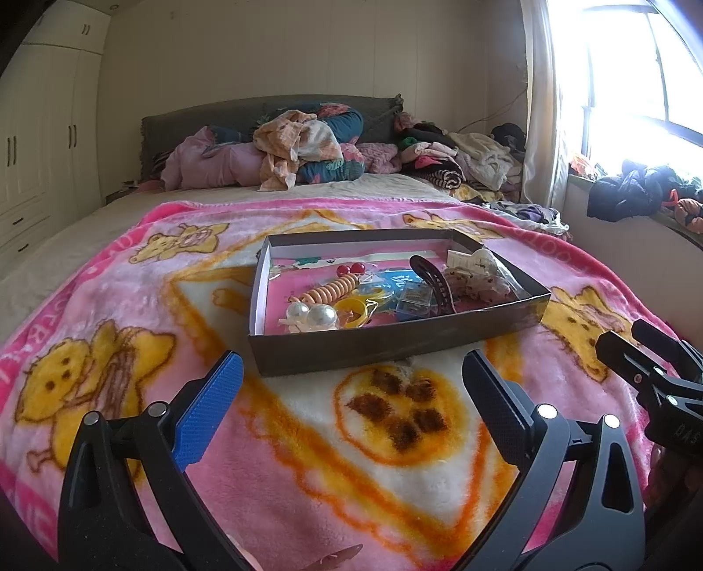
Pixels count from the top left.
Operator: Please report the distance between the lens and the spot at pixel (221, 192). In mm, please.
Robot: I'd say 1047 mm.
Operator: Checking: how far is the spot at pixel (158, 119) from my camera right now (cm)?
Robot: Approximately 151.7 cm.
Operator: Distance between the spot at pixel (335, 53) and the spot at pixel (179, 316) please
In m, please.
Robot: They're about 2.411 m apart.
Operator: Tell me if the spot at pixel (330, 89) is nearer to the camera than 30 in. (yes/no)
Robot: no
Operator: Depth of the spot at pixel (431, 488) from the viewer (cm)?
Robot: Depth: 11.9 cm.
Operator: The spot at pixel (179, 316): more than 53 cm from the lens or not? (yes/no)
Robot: no
